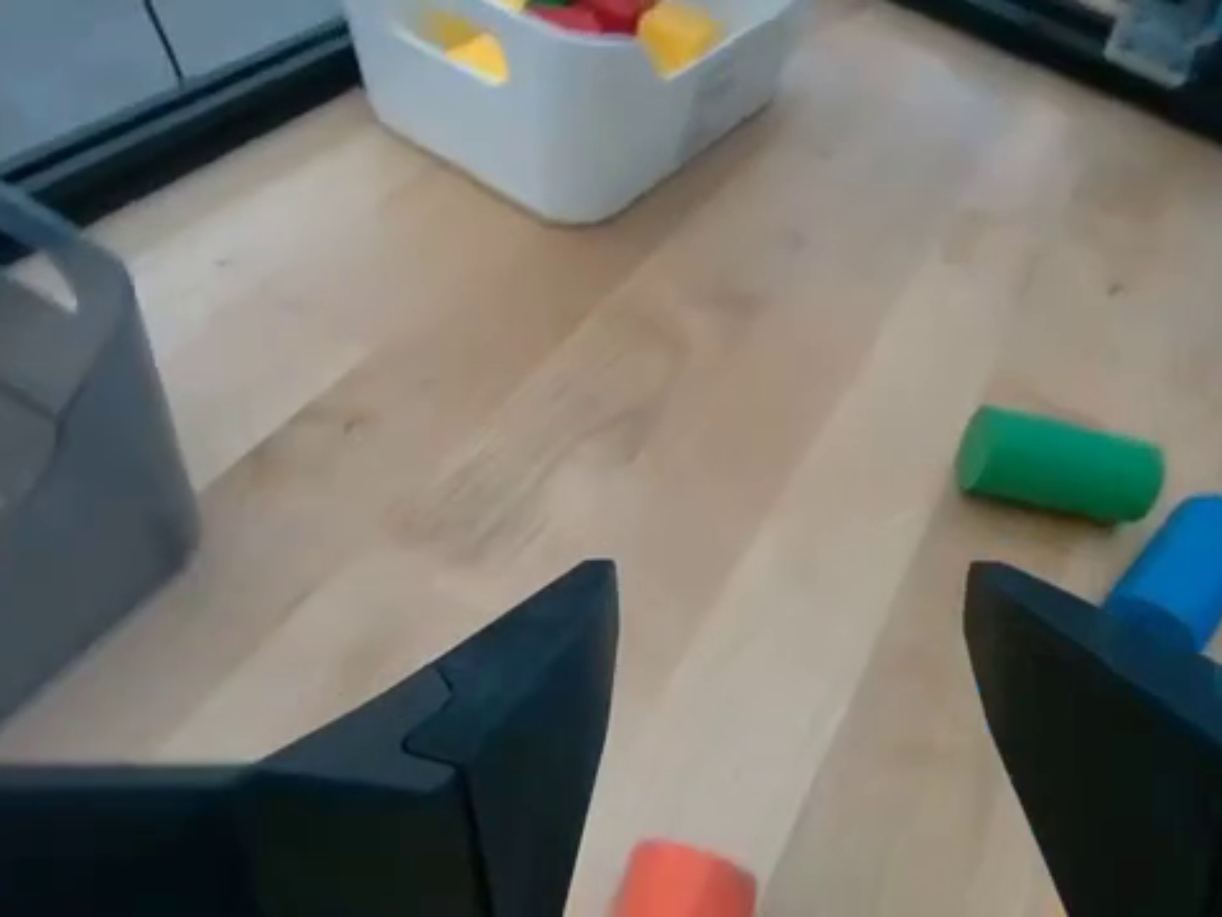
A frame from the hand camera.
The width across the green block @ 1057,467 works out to 3 cm.
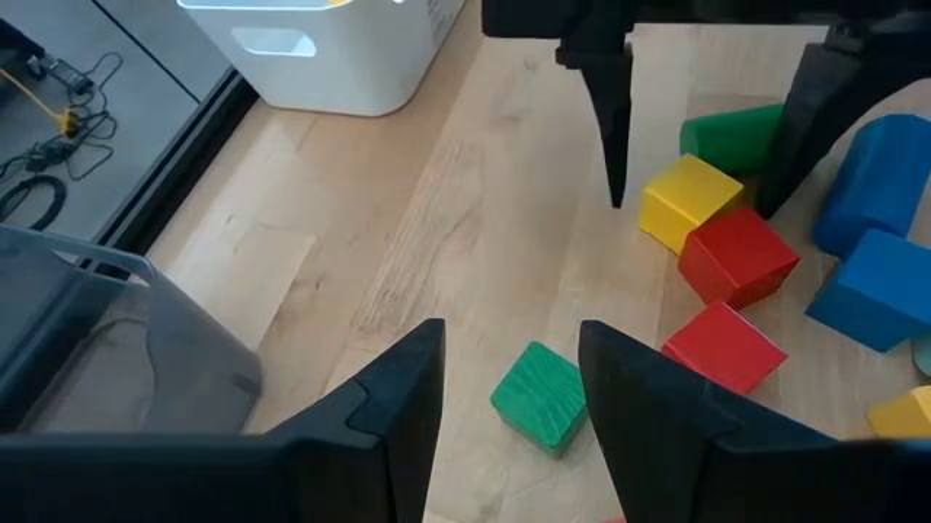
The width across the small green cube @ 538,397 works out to 3 cm.
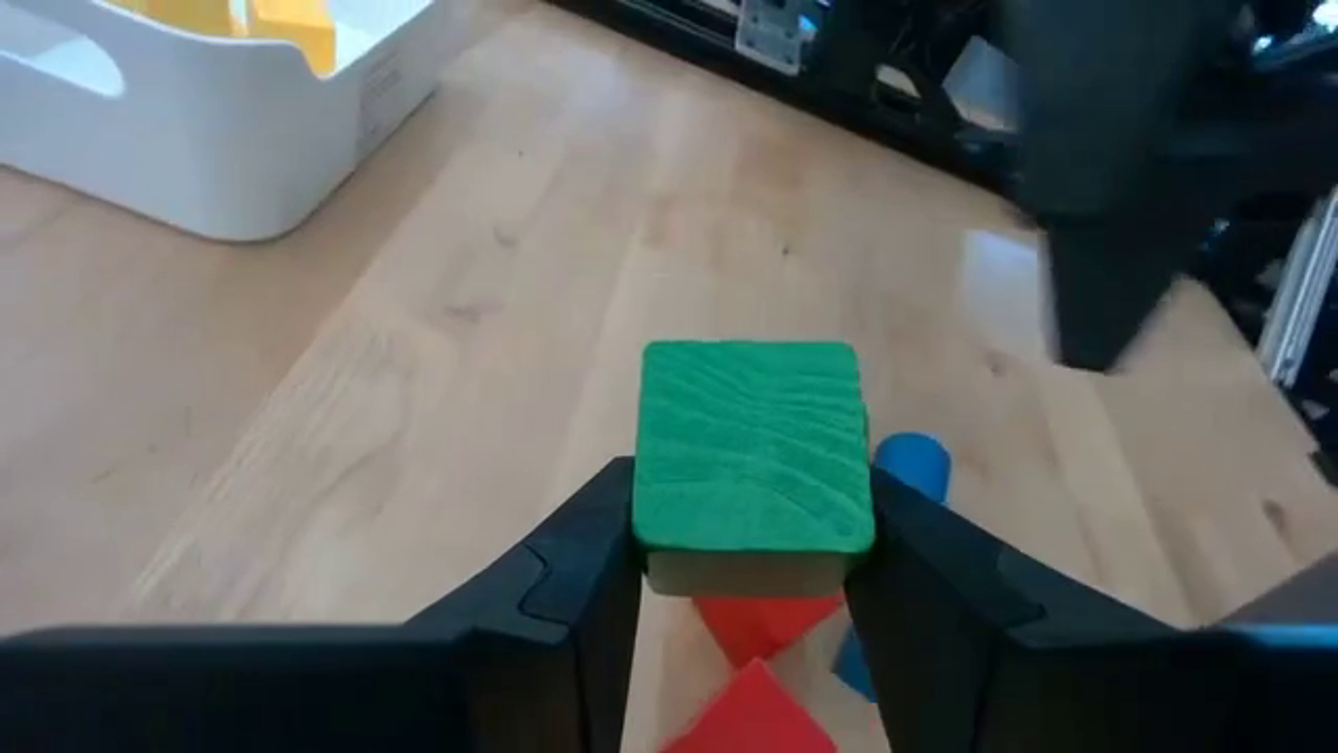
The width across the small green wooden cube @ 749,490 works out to 3 cm.
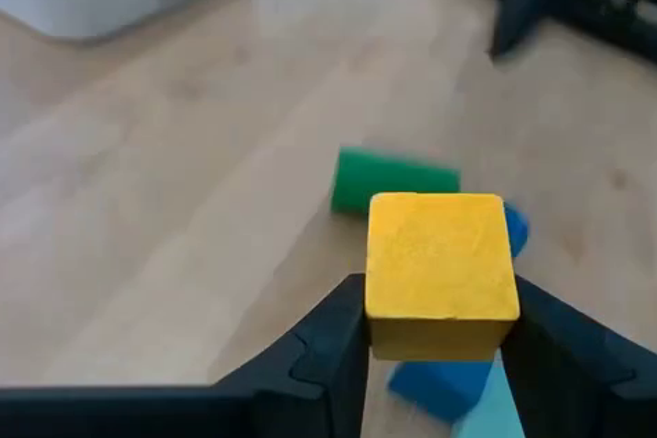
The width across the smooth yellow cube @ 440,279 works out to 3 cm.
